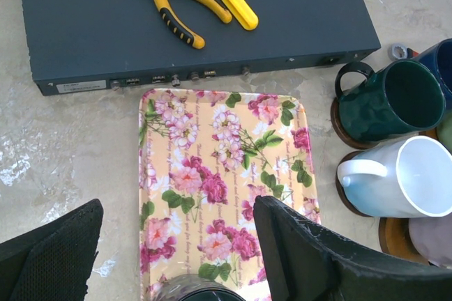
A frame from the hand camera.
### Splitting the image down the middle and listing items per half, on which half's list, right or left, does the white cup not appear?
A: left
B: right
A

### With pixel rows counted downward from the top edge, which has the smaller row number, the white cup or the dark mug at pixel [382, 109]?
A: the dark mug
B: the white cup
A

